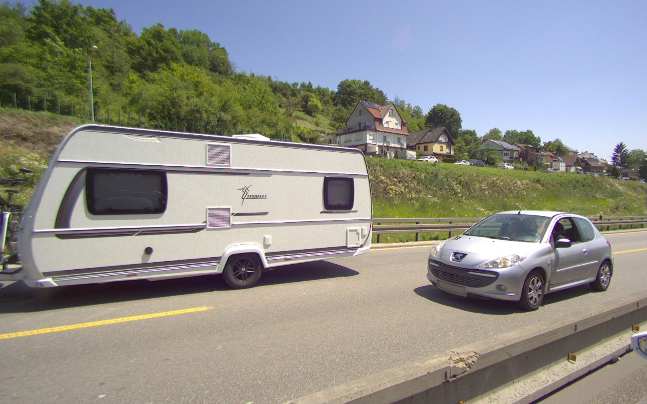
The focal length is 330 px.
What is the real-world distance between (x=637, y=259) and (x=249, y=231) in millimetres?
11097

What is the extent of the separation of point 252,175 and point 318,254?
1946 millimetres

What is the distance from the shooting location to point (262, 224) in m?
5.87

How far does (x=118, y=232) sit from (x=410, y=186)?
27.4 m

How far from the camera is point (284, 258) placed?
241 inches

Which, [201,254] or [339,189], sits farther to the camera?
[339,189]

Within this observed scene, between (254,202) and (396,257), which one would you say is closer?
(254,202)

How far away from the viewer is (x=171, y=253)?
5.10 metres

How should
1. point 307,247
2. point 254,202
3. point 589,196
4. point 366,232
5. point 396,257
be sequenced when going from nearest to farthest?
point 254,202, point 307,247, point 366,232, point 396,257, point 589,196

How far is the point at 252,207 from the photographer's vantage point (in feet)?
18.9

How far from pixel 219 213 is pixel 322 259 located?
2159 millimetres

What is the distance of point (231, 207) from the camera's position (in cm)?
557

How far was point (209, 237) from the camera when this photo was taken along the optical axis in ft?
17.7

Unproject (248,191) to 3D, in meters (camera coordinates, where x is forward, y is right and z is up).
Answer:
(5.73, -1.34, 0.23)

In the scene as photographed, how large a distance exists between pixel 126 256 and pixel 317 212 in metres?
3.24

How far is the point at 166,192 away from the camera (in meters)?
5.08

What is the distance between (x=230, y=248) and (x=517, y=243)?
190 inches

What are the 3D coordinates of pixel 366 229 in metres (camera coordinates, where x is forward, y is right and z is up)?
(7.06, 0.86, -0.51)

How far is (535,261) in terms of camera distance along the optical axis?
204 inches

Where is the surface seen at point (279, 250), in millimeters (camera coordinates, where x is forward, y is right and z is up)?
(5987, -839, -801)

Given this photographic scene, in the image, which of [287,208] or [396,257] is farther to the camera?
[396,257]

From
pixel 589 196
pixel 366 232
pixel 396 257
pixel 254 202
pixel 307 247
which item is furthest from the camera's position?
pixel 589 196

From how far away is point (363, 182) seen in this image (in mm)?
7068
